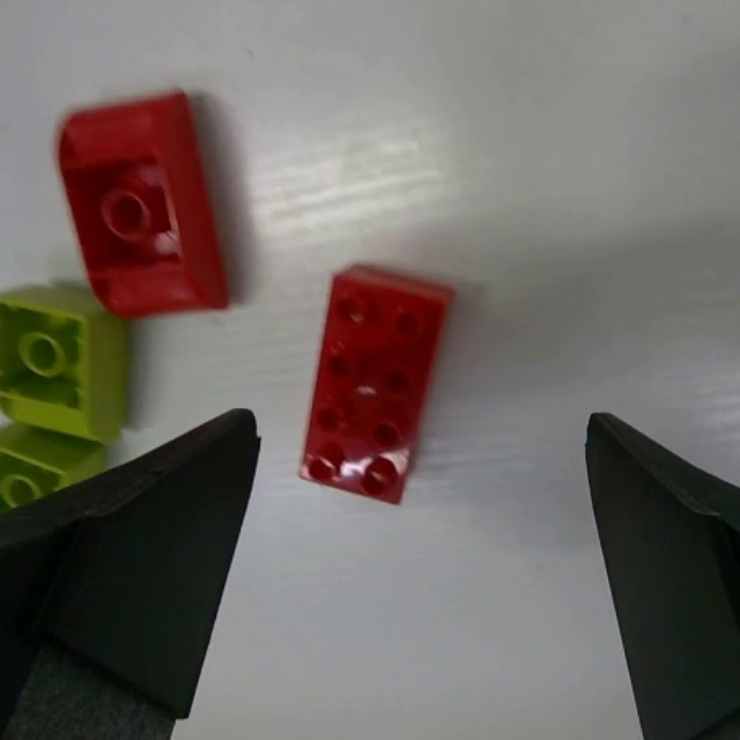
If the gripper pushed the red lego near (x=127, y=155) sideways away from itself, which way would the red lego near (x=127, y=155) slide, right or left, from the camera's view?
left
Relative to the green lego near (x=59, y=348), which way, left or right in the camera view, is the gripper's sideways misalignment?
right
